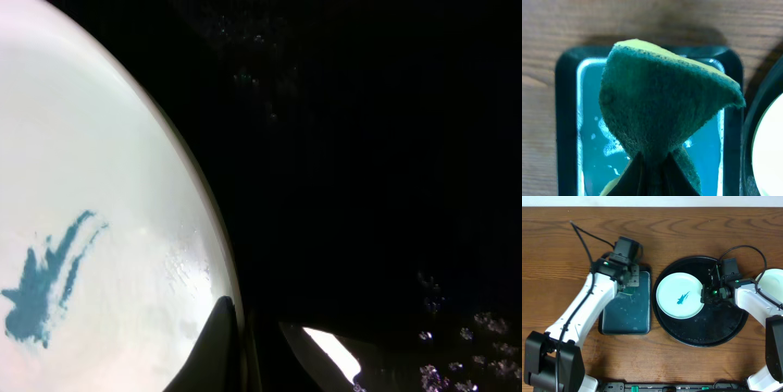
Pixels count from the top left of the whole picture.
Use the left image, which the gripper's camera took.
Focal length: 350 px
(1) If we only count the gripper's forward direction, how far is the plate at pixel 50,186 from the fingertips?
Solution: 3.0 centimetres
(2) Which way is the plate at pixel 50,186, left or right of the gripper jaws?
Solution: Left
